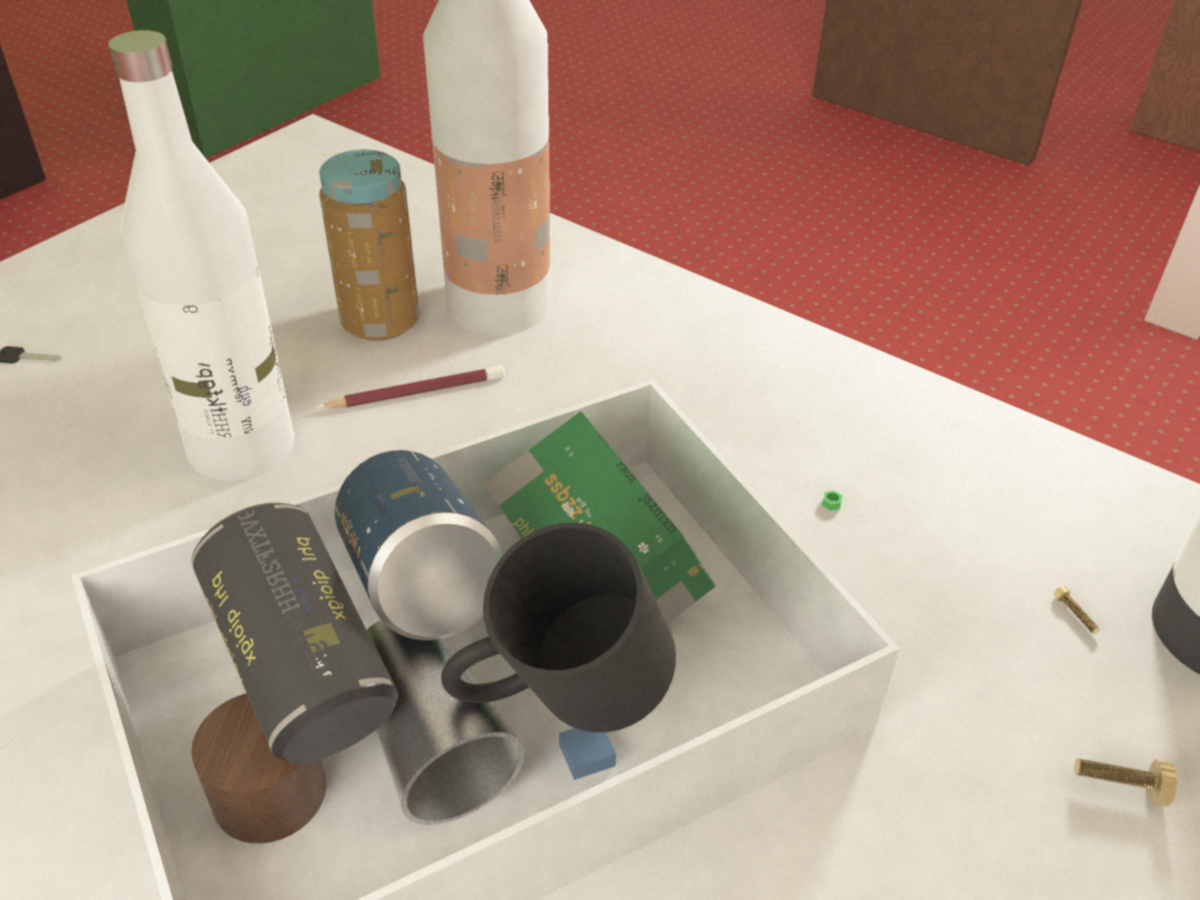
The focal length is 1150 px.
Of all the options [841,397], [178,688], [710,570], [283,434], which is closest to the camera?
[178,688]

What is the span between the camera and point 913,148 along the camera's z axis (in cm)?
253.8

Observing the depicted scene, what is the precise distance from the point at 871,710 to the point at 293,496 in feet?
1.356

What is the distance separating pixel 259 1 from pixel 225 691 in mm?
2073

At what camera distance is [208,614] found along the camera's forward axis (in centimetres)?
71.2

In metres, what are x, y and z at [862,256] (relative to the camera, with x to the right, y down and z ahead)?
(0.503, -0.371, 2.211)

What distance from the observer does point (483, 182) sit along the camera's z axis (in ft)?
2.797

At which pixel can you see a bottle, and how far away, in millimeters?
[197, 280], 704 millimeters

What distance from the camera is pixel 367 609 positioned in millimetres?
726

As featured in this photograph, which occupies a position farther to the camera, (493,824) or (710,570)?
(710,570)

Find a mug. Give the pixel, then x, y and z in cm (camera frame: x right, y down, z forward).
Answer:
[569,625], at (-1.7, 9.7, 63.8)

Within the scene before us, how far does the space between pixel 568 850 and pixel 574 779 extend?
2.64 inches

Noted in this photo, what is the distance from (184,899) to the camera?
576 millimetres

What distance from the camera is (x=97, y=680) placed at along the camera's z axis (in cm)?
68.6

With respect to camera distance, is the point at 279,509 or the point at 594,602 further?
the point at 594,602

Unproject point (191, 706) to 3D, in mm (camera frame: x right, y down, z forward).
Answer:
(-237, 149, 670)

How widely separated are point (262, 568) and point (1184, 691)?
1.772ft

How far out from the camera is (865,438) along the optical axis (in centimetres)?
86.0

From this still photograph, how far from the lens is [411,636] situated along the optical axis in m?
0.619
